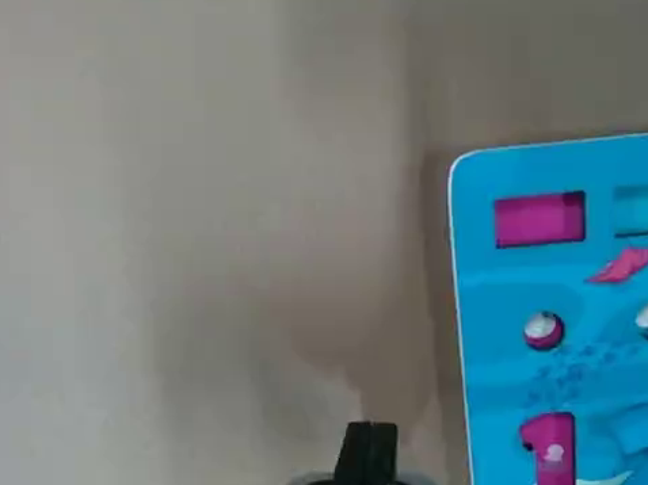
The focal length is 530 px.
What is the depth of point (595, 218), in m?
0.146
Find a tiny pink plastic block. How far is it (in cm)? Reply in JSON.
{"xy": [542, 218], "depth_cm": 14.8}
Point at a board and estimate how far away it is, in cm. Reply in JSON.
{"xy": [645, 274], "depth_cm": 15.0}
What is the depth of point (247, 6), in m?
0.138
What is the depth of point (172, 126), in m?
0.146
